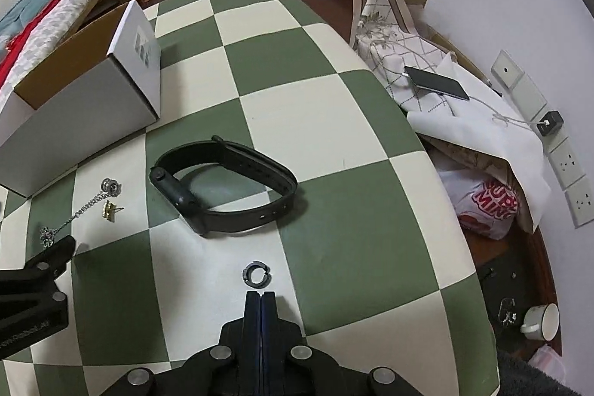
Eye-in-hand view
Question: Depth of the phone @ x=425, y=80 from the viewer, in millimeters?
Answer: The camera is 417 millimeters from the phone @ x=425, y=80.

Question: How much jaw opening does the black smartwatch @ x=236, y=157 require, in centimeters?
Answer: Around 5.9 centimeters across.

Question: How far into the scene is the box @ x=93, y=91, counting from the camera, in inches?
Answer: Maybe 5.2 inches.

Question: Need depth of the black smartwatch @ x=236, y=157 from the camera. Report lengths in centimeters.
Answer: I'd estimate 14.0 centimeters.

